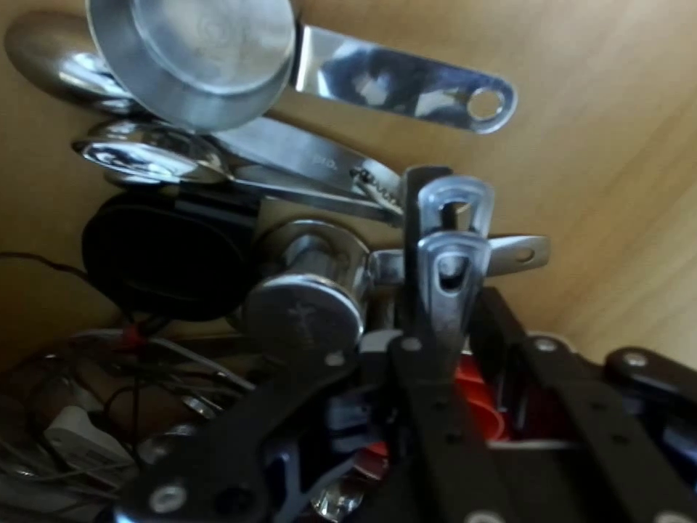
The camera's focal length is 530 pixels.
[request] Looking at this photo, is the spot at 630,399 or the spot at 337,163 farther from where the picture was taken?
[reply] spot at 337,163
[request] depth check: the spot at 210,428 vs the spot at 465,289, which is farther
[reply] spot at 465,289
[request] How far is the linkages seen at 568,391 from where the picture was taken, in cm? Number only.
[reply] 10.2
